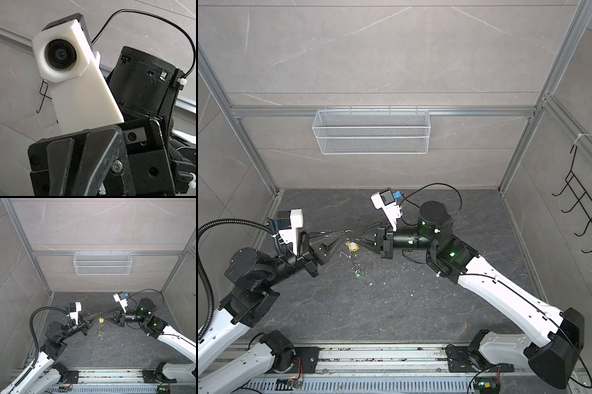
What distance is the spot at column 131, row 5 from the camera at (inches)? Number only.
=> 29.6
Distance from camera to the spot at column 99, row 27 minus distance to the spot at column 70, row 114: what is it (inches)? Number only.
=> 23.0
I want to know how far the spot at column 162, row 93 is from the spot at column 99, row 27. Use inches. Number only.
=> 22.0
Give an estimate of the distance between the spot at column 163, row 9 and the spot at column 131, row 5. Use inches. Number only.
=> 3.6
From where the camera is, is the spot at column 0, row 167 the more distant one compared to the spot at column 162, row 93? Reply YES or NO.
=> YES.
